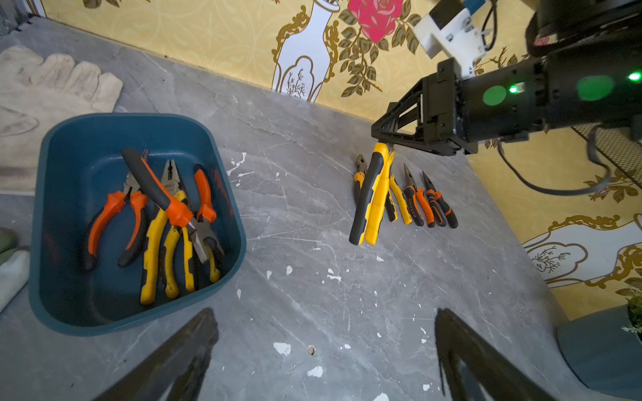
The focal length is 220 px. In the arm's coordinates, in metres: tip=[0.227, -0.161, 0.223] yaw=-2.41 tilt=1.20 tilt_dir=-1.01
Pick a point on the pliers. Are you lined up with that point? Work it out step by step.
Pliers: pixel (117, 199)
Where the gripper would land if lowered vertically: (245, 365)
Error right in the image ≈ -0.184 m
Error up in the image ≈ 0.145 m
Image right, in the arm's axes = (cos(yaw), sin(yaw)) = (cos(-2.41), sin(-2.41)) = (-0.744, -0.668)
Image up, in the arm's axes = (-sin(yaw), cos(yaw)) = (0.668, -0.744)
Move = error right × image right + error up × image up = -0.184 × (-0.744, -0.668) + 0.145 × (0.668, -0.744) = (0.234, 0.015) m
Goal = tip + move = (0.227, -0.161) + (0.234, 0.015) = (0.461, -0.146) m
Length of the move = √(0.234² + 0.015²) = 0.234 m
Lined up (within 0.02 m)? 0.234 ≥ 0.02, so no
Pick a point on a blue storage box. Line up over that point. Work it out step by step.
Blue storage box: pixel (83, 304)
Where the gripper would land if lowered vertically: (245, 365)
Error right in the image ≈ -0.164 m
Error up in the image ≈ 0.041 m
Image right, in the arm's axes = (cos(yaw), sin(yaw)) = (cos(-2.41), sin(-2.41)) = (-0.744, -0.668)
Image up, in the arm's axes = (-sin(yaw), cos(yaw)) = (0.668, -0.744)
Move = error right × image right + error up × image up = -0.164 × (-0.744, -0.668) + 0.041 × (0.668, -0.744) = (0.149, 0.079) m
Goal = tip + move = (0.227, -0.161) + (0.149, 0.079) = (0.376, -0.082) m
Length of the move = √(0.149² + 0.079²) = 0.169 m
Lined up already (within 0.02 m)? 0.169 ≥ 0.02, so no
